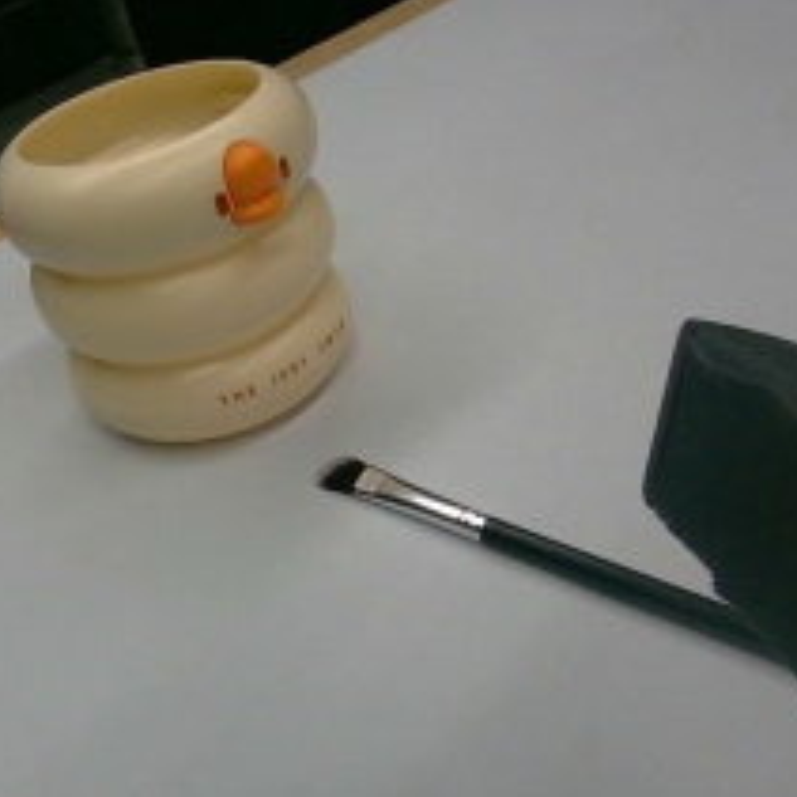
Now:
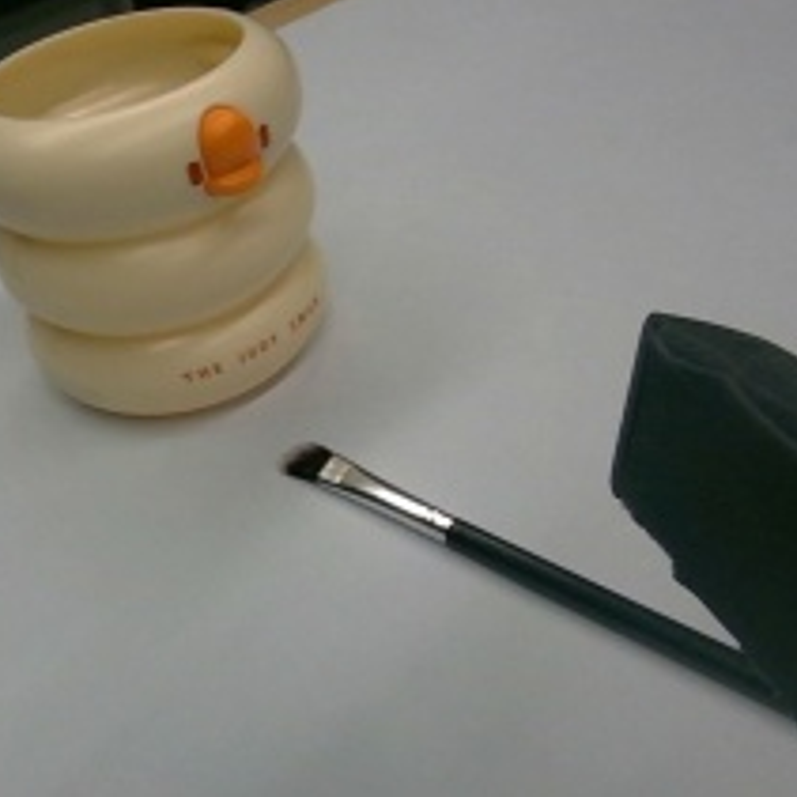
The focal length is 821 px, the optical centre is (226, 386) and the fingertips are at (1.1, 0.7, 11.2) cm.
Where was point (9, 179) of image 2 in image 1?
[49, 221]
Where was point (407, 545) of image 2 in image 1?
[444, 546]
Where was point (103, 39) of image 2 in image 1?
[131, 93]
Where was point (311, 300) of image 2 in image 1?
[337, 324]
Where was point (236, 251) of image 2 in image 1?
[263, 277]
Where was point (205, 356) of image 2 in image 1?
[239, 380]
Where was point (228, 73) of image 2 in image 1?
[248, 112]
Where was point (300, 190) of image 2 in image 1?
[320, 220]
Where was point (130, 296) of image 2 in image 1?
[165, 325]
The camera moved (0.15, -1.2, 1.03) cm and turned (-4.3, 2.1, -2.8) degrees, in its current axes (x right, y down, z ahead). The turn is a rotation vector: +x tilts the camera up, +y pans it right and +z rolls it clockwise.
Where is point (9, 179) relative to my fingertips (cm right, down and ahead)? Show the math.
In image 1: (49, 221)
Lens distortion: small
Without the rotation = (49, 221) rotated by (4.3, -2.1, 2.8) degrees = (24, 145)
Parallax in y = 145 - 179 = -34 px
Pixels from centre = 145 - 386 = -241 px
Depth = (focal length · move down - pixels from centre · move ahead) / parallax = (821 · (-1.2) - (-241) · 1.03) / (-34) = (-985.2 - (-248.23)) / (-34) = -736.97 / (-34) = 21.7 cm
Right of the camera = (x - centre x) · depth / focal length = (9 - 226) · 21.7 / 821 = -5.7 cm
Down from the camera = (y - centre y) · depth / focal length = (179 - 386) · 21.7 / 821 = -5.5 cm
Offset = (right, down, depth) - fingertips = (-5.7, -5.5, 21.7) - (1.1, 0.7, 11.2) = (-6.8, -6.2, 10.5) cm
If I closed now, would that point be between the fingertips? no
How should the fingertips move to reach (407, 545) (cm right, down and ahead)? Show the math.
In image 1: (444, 546)
Lens distortion: small
Without the rotation = (444, 546) rotated by (4.3, -2.1, 2.8) degrees = (403, 491)
Parallax in y = 491 - 545 = -54 px
Pixels from centre = 491 - 386 = 105 px
Depth = (focal length · move down - pixels from centre · move ahead) / parallax = (821 · (-1.2) - 105 · 1.03) / (-54) = (-985.2 - 108.15) / (-54) = -1093.35 / (-54) = 20.2 cm
Right of the camera = (x - centre x) · depth / focal length = (407 - 226) · 20.2 / 821 = 4.5 cm
Down from the camera = (y - centre y) · depth / focal length = (545 - 386) · 20.2 / 821 = 3.9 cm
Offset = (right, down, depth) - fingertips = (4.5, 3.9, 20.2) - (1.1, 0.7, 11.2) = (3.4, 3.2, 9.0) cm
If I closed now, would that point be between the fingertips? no
